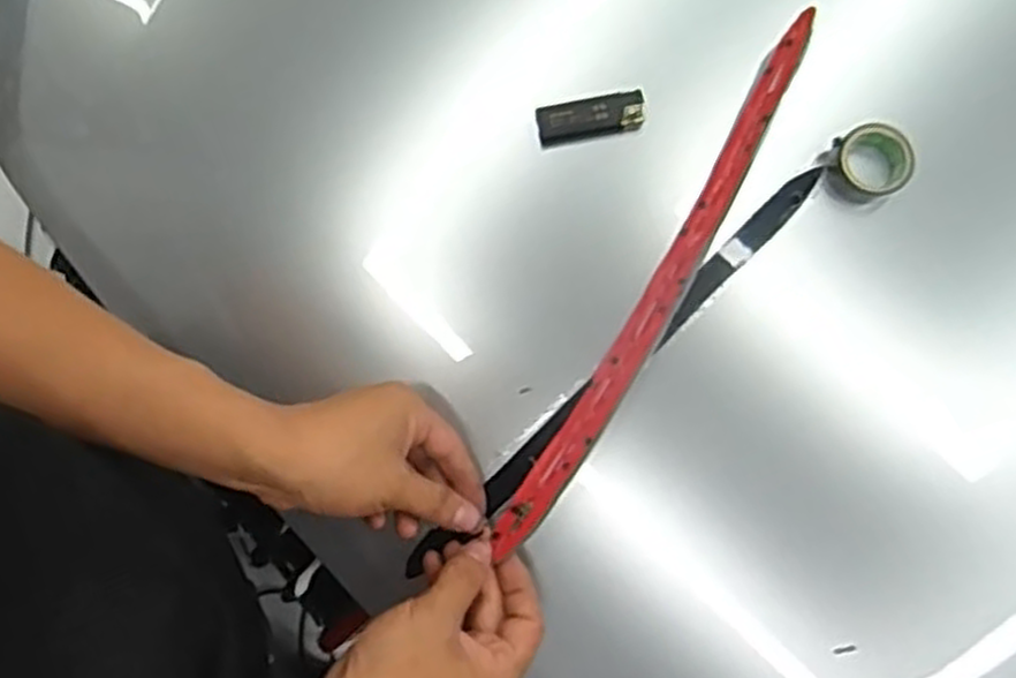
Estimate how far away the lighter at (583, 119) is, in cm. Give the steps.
Edges: (536, 129), (645, 109)
Real size ≈ 7.1 cm
Apparent size = sqrt((645 - 536)^2 + (129 - 109)^2) = 111 px
Focal length ≈ 870 px
Distance = focal length * real size / apparent size = 870 * 7.1 / 111 = 55.6 cm
